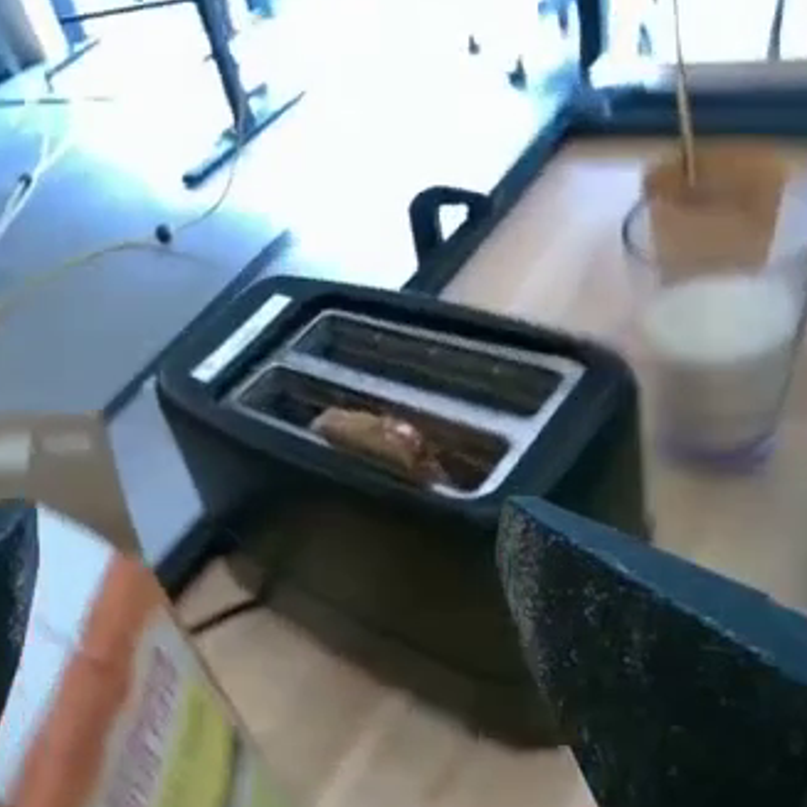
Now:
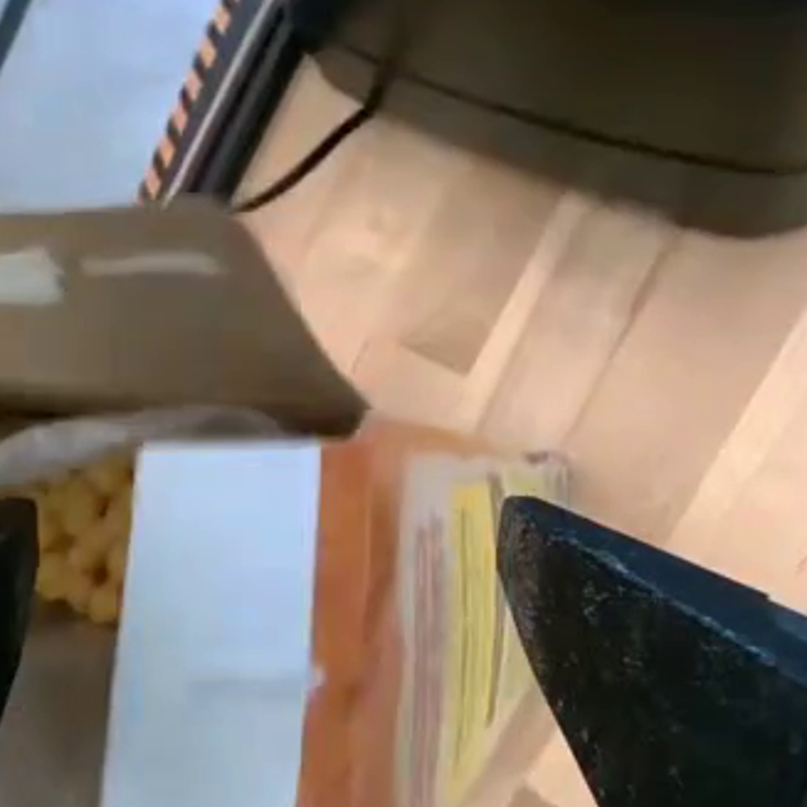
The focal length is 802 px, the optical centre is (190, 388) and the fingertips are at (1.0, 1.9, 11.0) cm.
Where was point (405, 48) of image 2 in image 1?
[285, 559]
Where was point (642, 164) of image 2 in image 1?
[449, 679]
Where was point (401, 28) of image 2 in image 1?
[282, 549]
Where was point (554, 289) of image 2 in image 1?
[371, 775]
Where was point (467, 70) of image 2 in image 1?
[322, 580]
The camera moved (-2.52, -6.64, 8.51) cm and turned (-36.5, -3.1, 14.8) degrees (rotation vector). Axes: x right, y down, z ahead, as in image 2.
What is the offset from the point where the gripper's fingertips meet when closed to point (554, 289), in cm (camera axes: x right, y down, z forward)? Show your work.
Match in image 1: (371, 775)
Lens distortion: small
Without the rotation = (371, 775) rotated by (36.5, 3.1, -14.8) degrees = (427, 182)
Shift in x = 427 - 554 = -127 px
Pixels from centre = 427 - 190 = 237 px
Depth = (focal length * move right - pixels from centre * move ahead) / shift = (802 * (-2.52) - 237 * 8.51) / (-127) = (-2021.04 - 2016.87) / (-127) = -4037.91 / (-127) = 31.8 cm
Right of the camera = (x - centre x) * depth / focal length = (554 - 190) * 31.8 / 802 = 14.4 cm
Down from the camera = (y - centre y) * depth / focal length = (289 - 388) * 31.8 / 802 = -3.9 cm
Offset = (right, down, depth) - fingertips = (14.4, -3.9, 31.8) - (1.0, 1.9, 11.0) = (13.4, -5.8, 20.8) cm
Would the fingertips close on that exact spot? no
